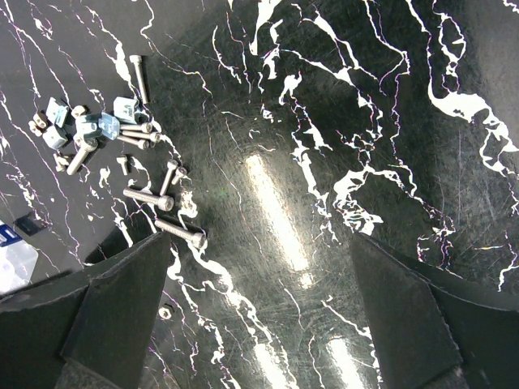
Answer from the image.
Would the hand remain short of the short screw at (135, 60) following a 34 cm forward move along its axis?
Answer: No.
